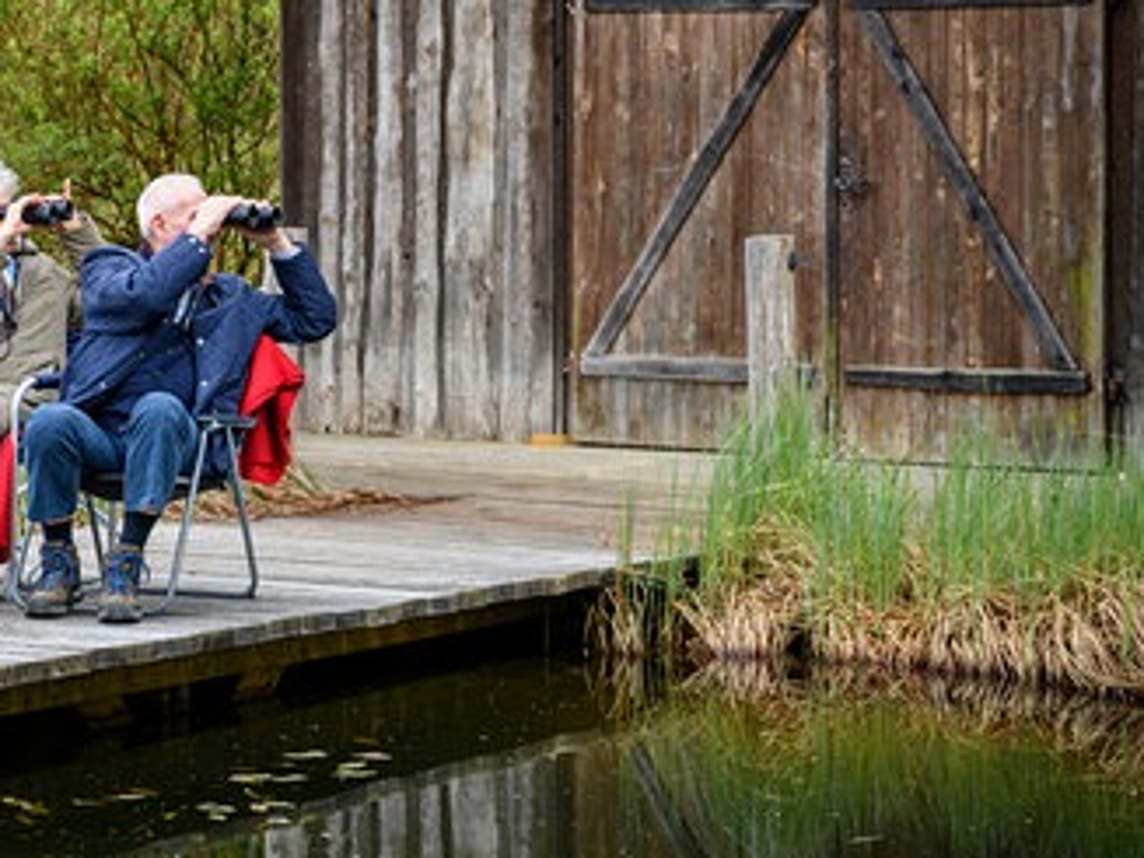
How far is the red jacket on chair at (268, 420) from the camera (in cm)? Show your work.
Opposite edges: (280, 344), (257, 485)
Actual size: about 37.6 cm
Size in the image = sqrt((280 - 257)^2 + (485 - 344)^2) = 143 px
Focal length: about 6430 px
Depth = focal length * actual size / size in the image = 6430 * 37.6 / 143 = 1690.7 cm
